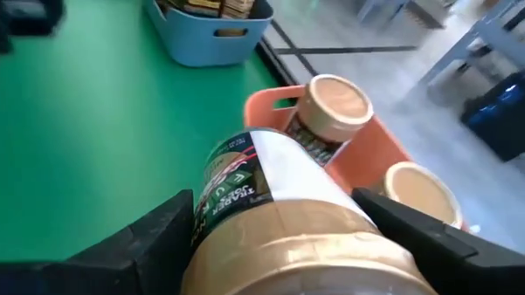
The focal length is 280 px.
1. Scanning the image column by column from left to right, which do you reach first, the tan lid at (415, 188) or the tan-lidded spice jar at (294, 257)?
the tan-lidded spice jar
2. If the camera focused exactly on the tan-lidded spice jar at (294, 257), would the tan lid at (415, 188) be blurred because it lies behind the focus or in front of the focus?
behind the focus
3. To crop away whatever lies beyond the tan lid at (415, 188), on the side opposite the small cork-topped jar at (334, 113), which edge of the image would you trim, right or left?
right
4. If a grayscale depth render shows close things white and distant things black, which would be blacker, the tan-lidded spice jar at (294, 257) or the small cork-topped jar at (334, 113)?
the small cork-topped jar
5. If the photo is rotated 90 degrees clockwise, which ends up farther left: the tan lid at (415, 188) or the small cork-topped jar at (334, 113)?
the tan lid
